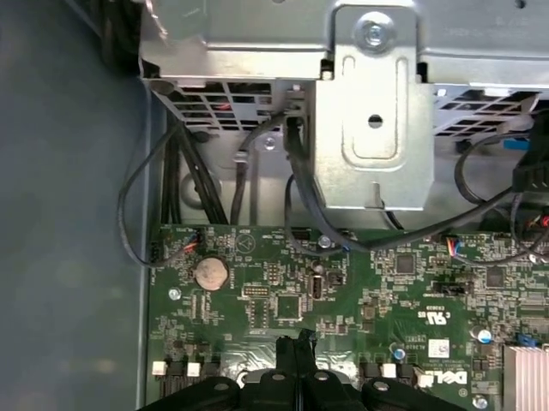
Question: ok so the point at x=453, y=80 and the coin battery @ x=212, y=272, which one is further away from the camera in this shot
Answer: coin battery @ x=212, y=272

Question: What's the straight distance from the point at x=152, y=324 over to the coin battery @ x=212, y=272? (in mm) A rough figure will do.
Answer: 52

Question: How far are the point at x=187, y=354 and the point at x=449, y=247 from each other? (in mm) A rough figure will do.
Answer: 174

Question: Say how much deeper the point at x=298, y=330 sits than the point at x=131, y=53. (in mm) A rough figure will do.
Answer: 60

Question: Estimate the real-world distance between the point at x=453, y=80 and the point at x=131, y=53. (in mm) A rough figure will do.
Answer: 143

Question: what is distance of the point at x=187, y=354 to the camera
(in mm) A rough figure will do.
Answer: 214

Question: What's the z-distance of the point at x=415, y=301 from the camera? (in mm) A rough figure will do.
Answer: 217

